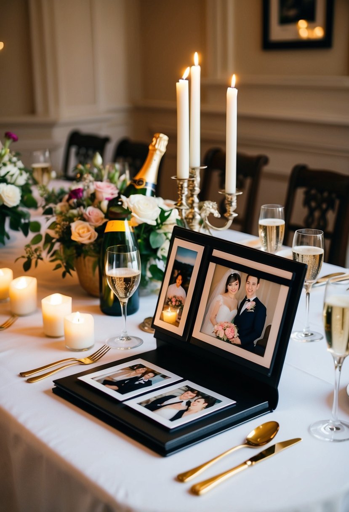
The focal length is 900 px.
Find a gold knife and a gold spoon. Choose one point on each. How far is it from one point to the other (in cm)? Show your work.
Gold knife: pixel (241, 467), depth ~ 128.6 cm
Gold spoon: pixel (251, 442), depth ~ 134.8 cm
Offset across the image ~ 2.9 cm
Depth offset = 134.8 - 128.6 = 6.2 cm
Distance = sqrt(offset across the image**2 + depth offset**2) = sqrt(2.9**2 + 6.2**2) = 6.8 cm
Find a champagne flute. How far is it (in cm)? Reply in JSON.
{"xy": [314, 263], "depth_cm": 164.8}
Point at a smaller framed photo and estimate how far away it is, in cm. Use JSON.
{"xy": [179, 404], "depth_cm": 140.6}
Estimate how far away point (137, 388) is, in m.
1.451
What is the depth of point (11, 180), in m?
2.239
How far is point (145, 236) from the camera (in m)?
1.863
